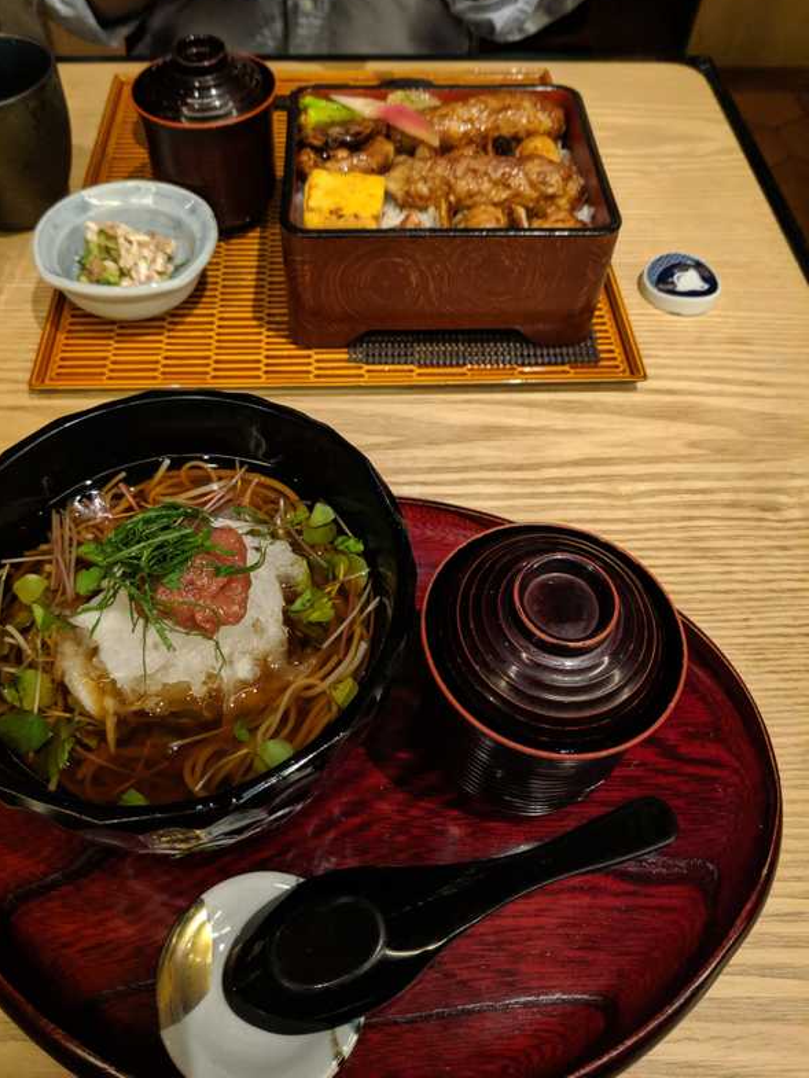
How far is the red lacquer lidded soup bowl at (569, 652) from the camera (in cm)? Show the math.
Edge pixels: (545, 524), (545, 813)
Actual size ~ 9.9 cm
Size in the image = 813 - 524 = 289 px
Focal length ~ 980 px
Depth = focal length * actual size / size in the image = 980 * 9.9 / 289 = 33.6 cm
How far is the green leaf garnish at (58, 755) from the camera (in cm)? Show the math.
Edge pixels: (72, 723), (44, 776)
Actual size ~ 2.2 cm
Size in the image = sqrt((72 - 44)**2 + (776 - 723)**2) = 60 px
Depth = focal length * actual size / size in the image = 980 * 2.2 / 60 = 35.9 cm
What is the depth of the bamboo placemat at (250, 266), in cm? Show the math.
Edge pixels: (87, 178), (633, 329)
Actual size ~ 33.8 cm
Size in the image = sqrt((633 - 87)**2 + (329 - 178)**2) = 566 px
Depth = focal length * actual size / size in the image = 980 * 33.8 / 566 = 58.5 cm
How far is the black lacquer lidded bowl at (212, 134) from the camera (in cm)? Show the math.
Edge pixels: (221, 40), (221, 233)
Actual size ~ 11.9 cm
Size in the image = 233 - 40 = 193 px
Depth = focal length * actual size / size in the image = 980 * 11.9 / 193 = 60.4 cm
